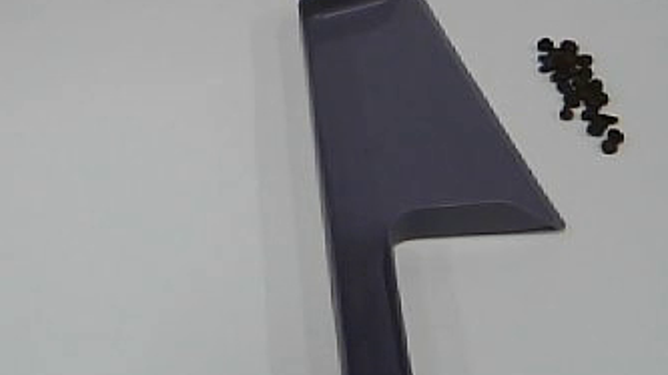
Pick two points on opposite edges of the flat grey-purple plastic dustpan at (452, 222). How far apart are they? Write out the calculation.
Physical size: about 10.8 cm
Edge pixels: (327, 238), (556, 210)
Size in the image = sqrt((556 - 327)^2 + (238 - 210)^2) = 231 px
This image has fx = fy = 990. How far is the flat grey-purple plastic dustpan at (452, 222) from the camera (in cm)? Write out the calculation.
Depth = focal length * physical size / size in the image = 990 * 10.8 / 231 = 46.3 cm
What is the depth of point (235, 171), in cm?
49.8
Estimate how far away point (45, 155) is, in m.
0.51
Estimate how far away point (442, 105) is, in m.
0.51
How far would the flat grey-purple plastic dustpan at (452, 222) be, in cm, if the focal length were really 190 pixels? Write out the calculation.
Depth = focal length * physical size / size in the image = 190 * 10.8 / 231 = 8.9 cm
